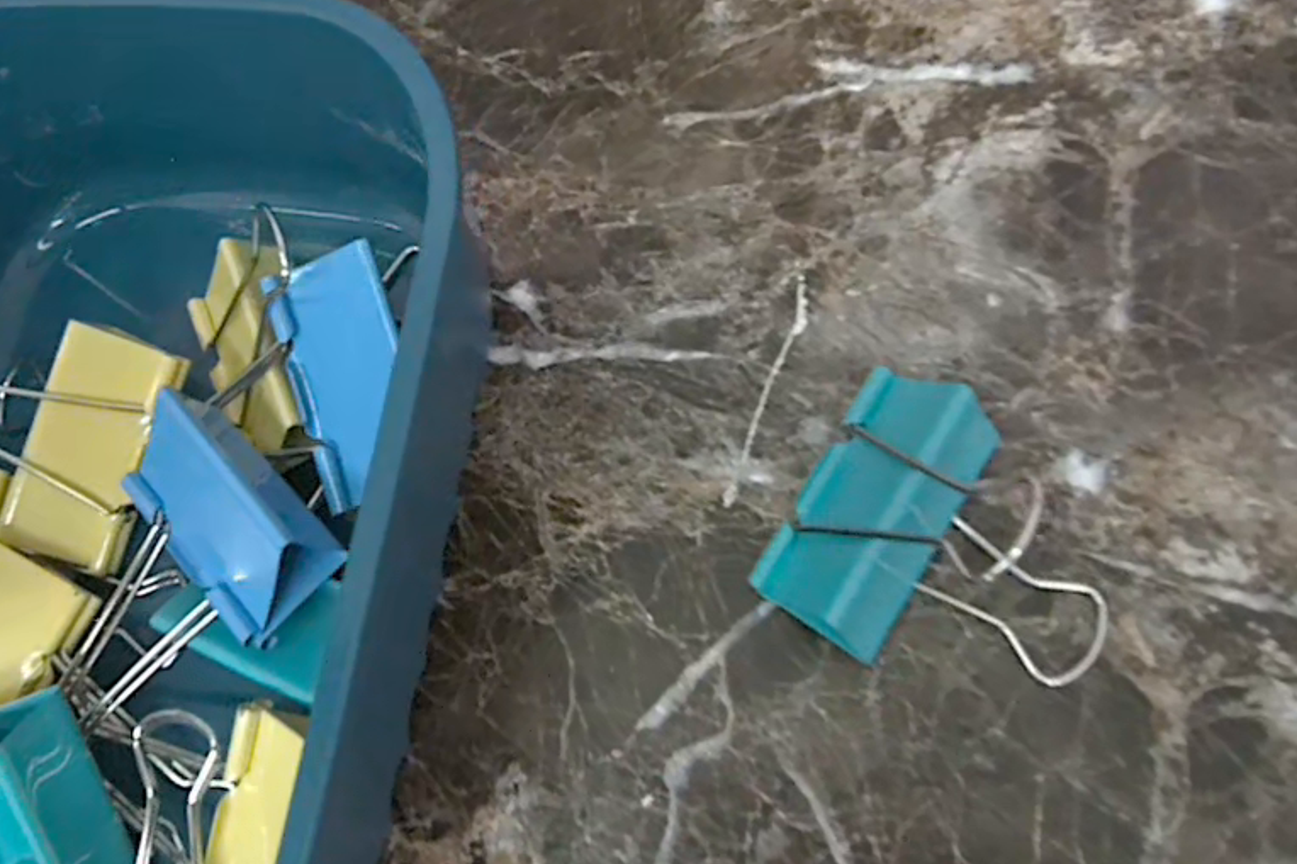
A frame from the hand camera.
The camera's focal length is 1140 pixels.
Prompt: I'm curious, is the blue clip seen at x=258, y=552 narrower than 0.01 meters? (yes/no)
Response: No

Prompt: Should the blue clip be slid right or left to be centred horizontally, assuming the camera doesn't move?
Response: Right

